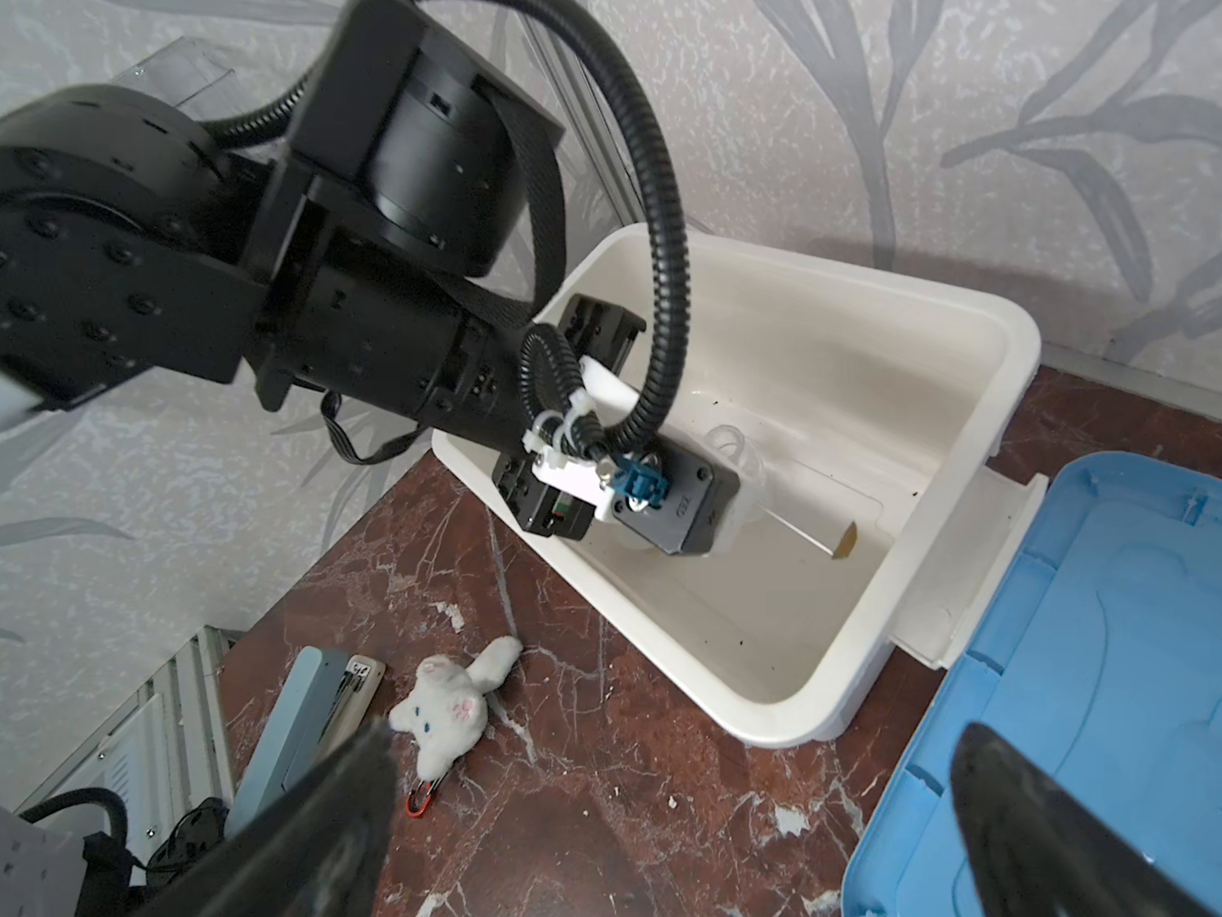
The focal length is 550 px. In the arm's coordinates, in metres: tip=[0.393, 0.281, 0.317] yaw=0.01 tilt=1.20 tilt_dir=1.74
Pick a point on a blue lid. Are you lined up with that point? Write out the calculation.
Blue lid: pixel (1175, 658)
Where the gripper would land, going straight down: (854, 870)
Offset right in the image ≈ 0.194 m
Offset up in the image ≈ 0.085 m
Image right, in the arm's axes = (cos(yaw), sin(yaw)) = (cos(0.01), sin(0.01)) = (1.000, 0.010)
Image up, in the arm's axes = (-sin(yaw), cos(yaw)) = (-0.010, 1.000)
Move = offset right × image right + offset up × image up = 0.194 × (1.000, 0.010) + 0.085 × (-0.010, 1.000) = (0.193, 0.087) m
New position = tip + move = (0.393, 0.281) + (0.193, 0.087) = (0.586, 0.368) m
Distance to move = √(0.193² + 0.087²) = 0.212 m
Lined up (within 0.02 m)? 0.212 ≥ 0.02, so no
